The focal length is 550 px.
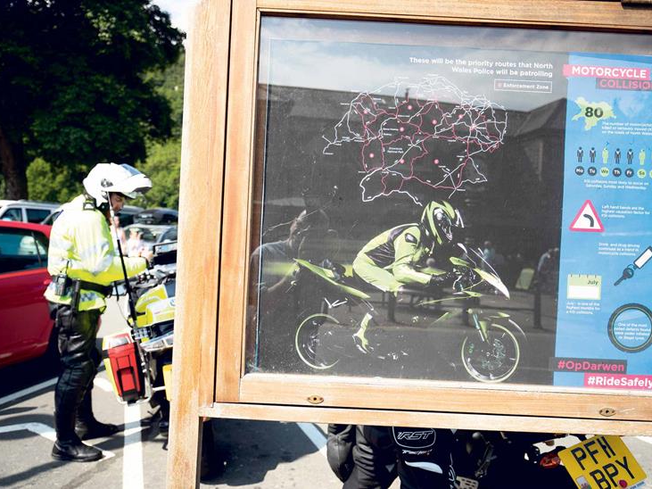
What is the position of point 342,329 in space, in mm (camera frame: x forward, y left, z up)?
(1786, -52, -279)

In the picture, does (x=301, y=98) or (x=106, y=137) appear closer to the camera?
(x=301, y=98)

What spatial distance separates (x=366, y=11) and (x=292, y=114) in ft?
1.31

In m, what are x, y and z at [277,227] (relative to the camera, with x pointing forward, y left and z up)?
(1.76, 0.16, 0.05)

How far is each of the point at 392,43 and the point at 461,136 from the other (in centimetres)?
37

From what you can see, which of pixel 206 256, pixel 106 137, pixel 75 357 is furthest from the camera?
pixel 106 137

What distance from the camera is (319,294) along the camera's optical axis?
70.6 inches

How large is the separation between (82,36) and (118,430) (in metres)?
17.6

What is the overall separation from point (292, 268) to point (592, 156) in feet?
3.42

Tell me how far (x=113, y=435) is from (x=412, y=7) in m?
3.93

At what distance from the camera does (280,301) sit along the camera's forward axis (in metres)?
1.78

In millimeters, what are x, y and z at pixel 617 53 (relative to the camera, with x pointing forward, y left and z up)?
(1768, -938, 616)

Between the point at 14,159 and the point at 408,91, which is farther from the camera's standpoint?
the point at 14,159

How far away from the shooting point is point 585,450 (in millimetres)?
2320

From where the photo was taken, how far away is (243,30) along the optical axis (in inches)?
67.5

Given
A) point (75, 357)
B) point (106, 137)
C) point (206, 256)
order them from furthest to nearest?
1. point (106, 137)
2. point (75, 357)
3. point (206, 256)

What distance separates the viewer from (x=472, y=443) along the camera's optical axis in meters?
2.55

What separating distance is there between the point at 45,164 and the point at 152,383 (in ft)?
143

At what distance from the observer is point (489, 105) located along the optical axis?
1.79m

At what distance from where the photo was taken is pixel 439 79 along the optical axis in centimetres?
178

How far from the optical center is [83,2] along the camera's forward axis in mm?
18058

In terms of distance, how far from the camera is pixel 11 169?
63.7ft
